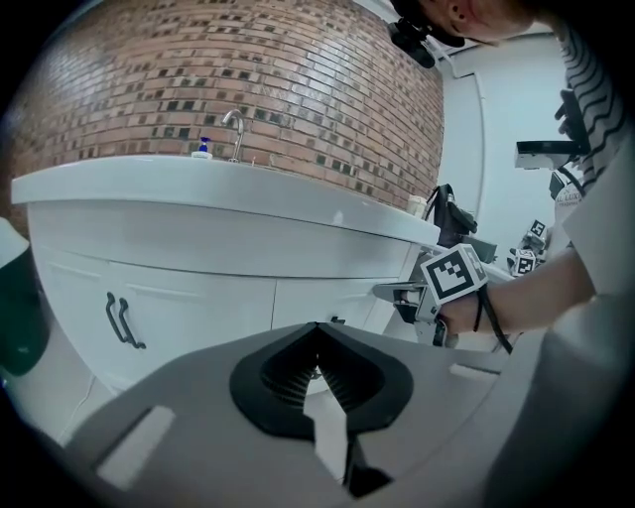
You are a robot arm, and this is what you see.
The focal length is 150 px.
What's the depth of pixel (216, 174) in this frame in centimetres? ~12.1 centimeters
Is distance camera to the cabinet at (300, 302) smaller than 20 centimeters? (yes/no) No
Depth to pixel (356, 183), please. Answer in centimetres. ~72.4 centimeters
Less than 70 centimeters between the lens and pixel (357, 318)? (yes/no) Yes
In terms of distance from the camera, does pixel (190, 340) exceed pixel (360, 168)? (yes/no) No
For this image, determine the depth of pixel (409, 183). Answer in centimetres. ~86.2 centimeters
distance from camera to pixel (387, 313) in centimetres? ~38.2 centimeters
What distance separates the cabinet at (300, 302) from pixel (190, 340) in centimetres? ~22.4 centimeters
